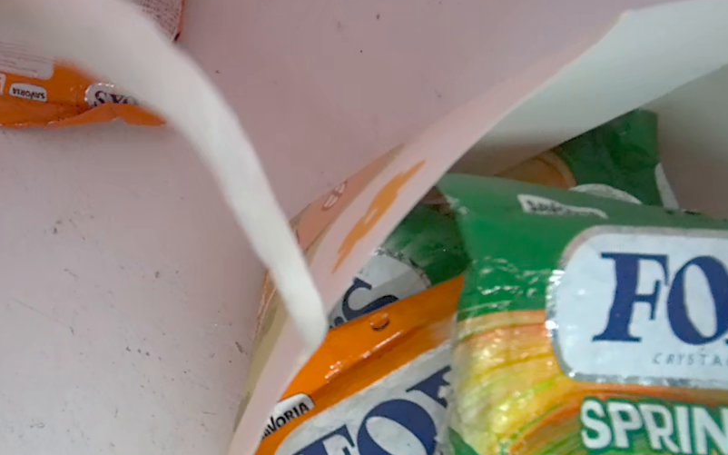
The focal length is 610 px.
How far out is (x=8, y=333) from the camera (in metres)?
0.294

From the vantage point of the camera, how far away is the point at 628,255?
0.161 metres

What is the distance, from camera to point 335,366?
0.170m

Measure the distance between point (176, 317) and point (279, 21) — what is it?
0.604ft

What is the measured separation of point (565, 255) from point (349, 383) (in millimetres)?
59

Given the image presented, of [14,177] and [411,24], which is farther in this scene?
[411,24]

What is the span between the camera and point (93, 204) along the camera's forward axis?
327 millimetres

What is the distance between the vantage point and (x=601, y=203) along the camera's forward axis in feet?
0.573

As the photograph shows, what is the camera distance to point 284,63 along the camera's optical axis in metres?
0.387

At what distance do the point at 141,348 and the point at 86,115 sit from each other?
12.7cm

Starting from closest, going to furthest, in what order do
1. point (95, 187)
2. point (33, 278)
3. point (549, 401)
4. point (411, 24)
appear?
point (549, 401) → point (33, 278) → point (95, 187) → point (411, 24)

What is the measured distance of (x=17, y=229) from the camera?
309 mm

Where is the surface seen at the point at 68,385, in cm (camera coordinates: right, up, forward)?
(-16.0, -8.0, 30.0)

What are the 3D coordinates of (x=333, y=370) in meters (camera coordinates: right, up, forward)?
(-0.009, -0.037, 0.170)

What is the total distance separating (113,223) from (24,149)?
67mm

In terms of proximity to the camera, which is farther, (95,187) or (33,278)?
(95,187)

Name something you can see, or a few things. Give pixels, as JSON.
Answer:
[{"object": "white cord handle", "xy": [167, 76]}]

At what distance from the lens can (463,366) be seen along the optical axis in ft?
0.498
